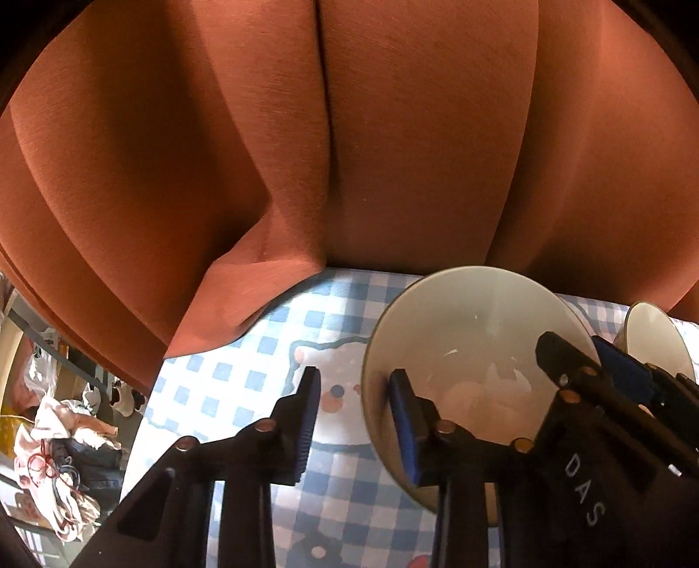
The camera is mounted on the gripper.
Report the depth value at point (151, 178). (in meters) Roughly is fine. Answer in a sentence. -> Point (151, 178) has a depth from the camera of 0.16 m.
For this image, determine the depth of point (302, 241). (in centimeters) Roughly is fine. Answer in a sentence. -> The distance between the lens and point (302, 241) is 15 cm.
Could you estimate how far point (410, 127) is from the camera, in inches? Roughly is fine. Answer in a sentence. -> Point (410, 127) sits 4 in from the camera.
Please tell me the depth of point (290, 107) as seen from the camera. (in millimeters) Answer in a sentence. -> Measured from the camera, point (290, 107) is 87 mm away.
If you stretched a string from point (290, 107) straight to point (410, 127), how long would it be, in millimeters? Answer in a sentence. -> The direct distance between point (290, 107) and point (410, 127) works out to 58 mm.
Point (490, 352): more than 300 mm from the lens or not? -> no
